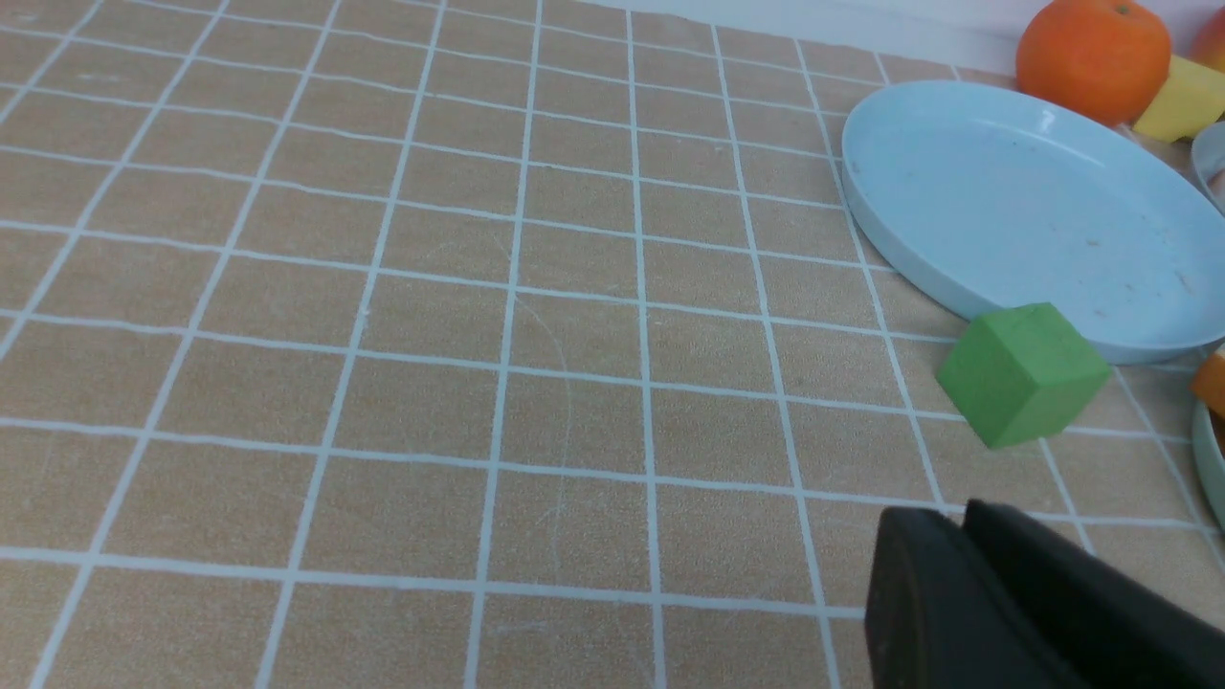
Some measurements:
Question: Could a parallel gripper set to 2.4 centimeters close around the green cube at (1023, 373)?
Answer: no

